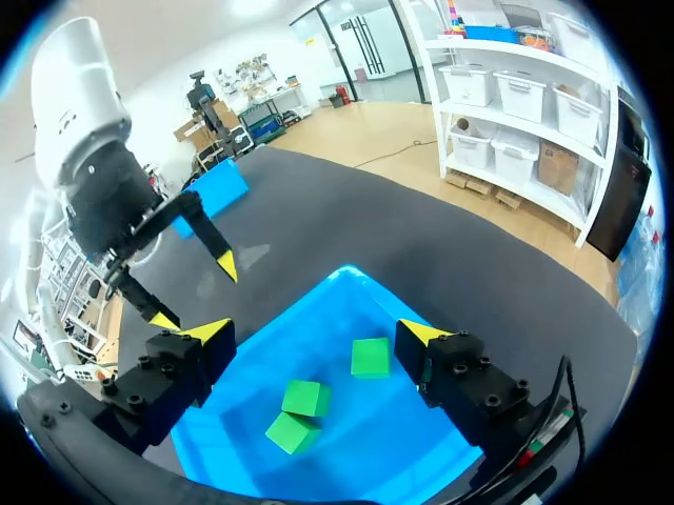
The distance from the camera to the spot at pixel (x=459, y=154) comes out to 1134 millimetres.
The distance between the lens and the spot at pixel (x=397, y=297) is 218 millimetres.
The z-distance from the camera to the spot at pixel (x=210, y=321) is 290 millimetres.
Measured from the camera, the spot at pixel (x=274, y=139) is 3472 millimetres away.
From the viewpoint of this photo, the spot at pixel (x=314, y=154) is 2367 millimetres away.
